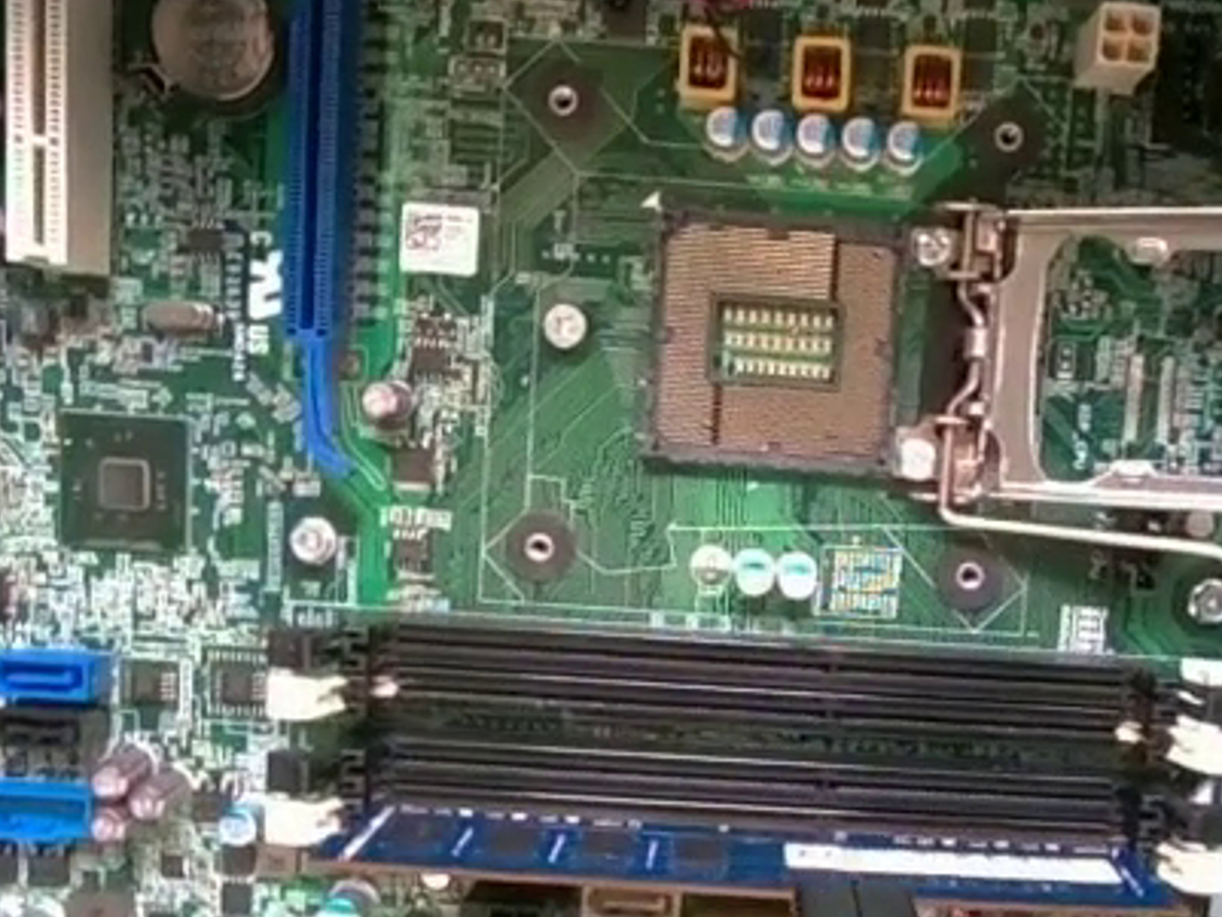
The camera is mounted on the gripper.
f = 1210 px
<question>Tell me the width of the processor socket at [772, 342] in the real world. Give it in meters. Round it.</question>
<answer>The processor socket at [772, 342]: about 0.04 meters.</answer>
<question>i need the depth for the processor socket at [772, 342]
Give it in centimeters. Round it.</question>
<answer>Roughly 20 centimeters.</answer>
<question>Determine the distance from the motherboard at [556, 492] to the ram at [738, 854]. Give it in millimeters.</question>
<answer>The distance is about 68 millimeters.</answer>
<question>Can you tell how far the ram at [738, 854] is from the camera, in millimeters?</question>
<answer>Approximately 192 millimeters.</answer>
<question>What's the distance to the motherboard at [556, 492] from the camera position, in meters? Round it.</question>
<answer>About 0.21 meters from the camera.</answer>
